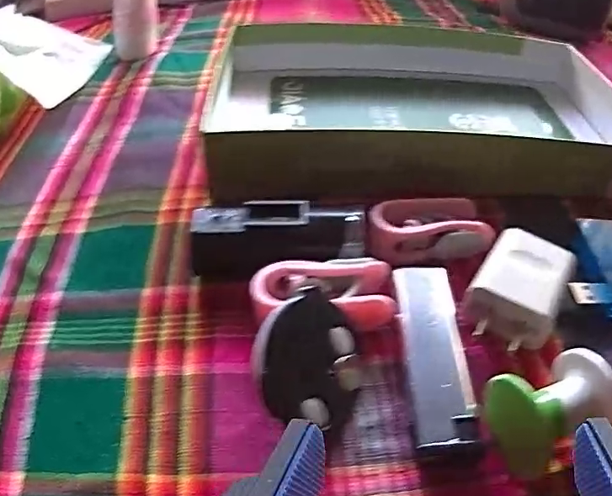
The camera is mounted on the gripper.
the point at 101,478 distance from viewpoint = 14.3 centimeters
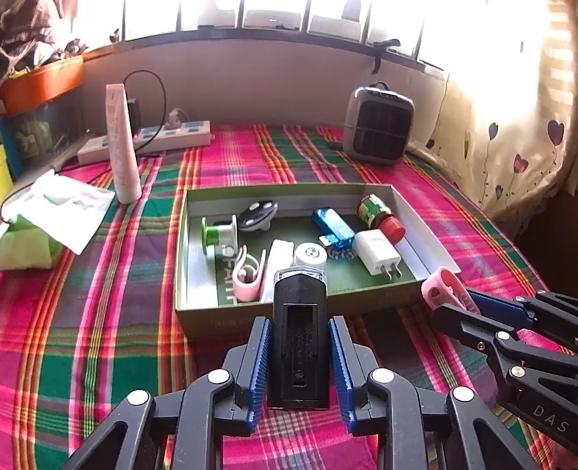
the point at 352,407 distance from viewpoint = 6.5 centimeters
